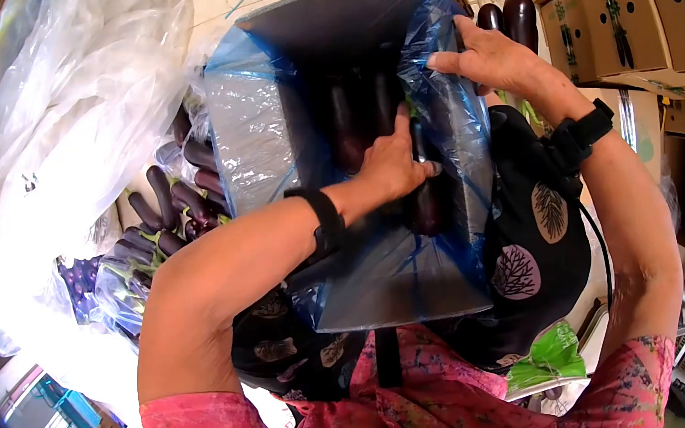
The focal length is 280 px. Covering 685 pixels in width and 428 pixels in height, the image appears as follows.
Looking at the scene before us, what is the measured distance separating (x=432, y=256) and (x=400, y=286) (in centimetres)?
7.3

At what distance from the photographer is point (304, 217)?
23.3 centimetres

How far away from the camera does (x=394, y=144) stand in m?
0.320

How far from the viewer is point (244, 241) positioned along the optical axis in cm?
19.9

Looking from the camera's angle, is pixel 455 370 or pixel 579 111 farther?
pixel 455 370

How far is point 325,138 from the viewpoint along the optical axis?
407mm

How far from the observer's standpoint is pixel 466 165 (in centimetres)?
27.5

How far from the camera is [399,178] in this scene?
29.7 cm

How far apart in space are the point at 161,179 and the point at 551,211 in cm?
85.0

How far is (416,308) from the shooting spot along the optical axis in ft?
0.844

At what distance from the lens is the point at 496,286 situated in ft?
0.769

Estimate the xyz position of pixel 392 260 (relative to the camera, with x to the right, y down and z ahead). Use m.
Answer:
(0.065, 0.062, 0.362)

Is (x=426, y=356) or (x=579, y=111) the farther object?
(x=426, y=356)

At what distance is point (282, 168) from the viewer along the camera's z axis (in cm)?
29.7

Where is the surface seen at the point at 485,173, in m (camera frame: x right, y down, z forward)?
(0.171, -0.048, 0.301)

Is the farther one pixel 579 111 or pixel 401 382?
pixel 401 382

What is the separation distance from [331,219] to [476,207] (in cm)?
16.8

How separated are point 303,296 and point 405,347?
168 millimetres

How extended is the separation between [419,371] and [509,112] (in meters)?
0.375

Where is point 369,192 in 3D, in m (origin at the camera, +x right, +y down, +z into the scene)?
(0.027, -0.021, 0.274)

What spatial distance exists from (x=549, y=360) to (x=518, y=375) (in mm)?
159
